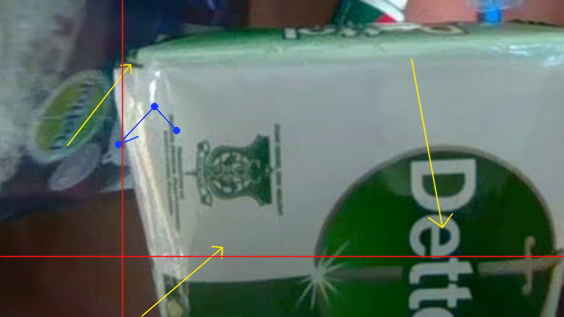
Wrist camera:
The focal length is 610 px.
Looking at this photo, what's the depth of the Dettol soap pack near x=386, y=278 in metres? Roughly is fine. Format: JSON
{"estimate_m": 0.07}
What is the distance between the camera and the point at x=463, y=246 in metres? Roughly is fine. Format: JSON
{"estimate_m": 0.07}
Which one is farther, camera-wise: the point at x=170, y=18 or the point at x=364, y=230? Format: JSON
{"estimate": "point at x=170, y=18"}
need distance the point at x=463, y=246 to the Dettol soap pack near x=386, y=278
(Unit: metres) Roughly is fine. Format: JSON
{"estimate_m": 0.01}
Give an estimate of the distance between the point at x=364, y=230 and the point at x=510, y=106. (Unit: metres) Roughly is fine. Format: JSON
{"estimate_m": 0.02}
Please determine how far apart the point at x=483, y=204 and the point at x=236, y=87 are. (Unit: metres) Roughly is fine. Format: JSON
{"estimate_m": 0.03}
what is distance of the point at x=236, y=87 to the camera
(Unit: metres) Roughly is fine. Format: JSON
{"estimate_m": 0.06}
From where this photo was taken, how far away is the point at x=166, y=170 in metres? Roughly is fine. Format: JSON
{"estimate_m": 0.07}
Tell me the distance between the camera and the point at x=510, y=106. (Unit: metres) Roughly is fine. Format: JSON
{"estimate_m": 0.06}
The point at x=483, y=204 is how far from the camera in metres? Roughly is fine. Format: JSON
{"estimate_m": 0.07}
